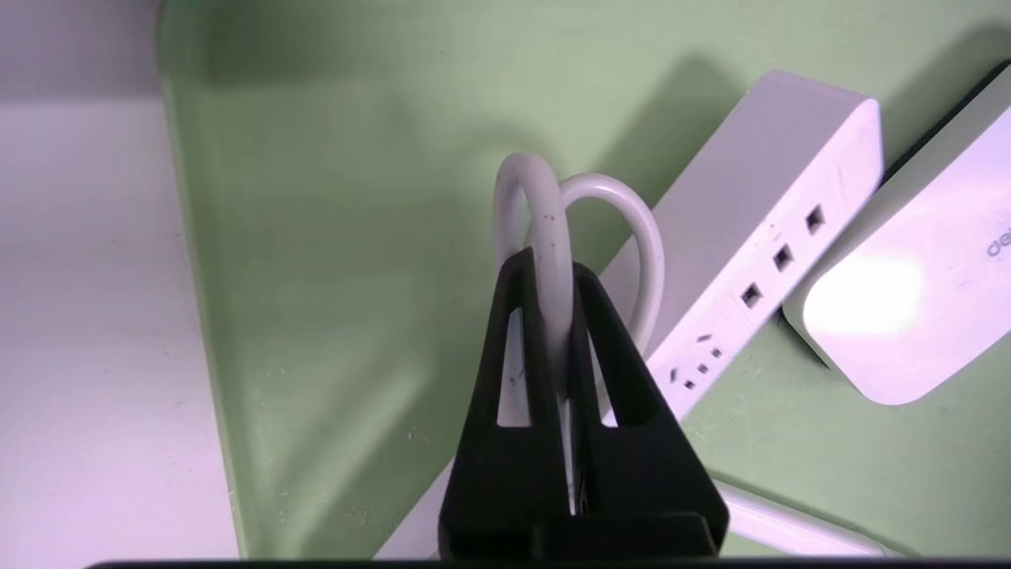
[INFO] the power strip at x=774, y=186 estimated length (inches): 3
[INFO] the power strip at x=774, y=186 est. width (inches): 2
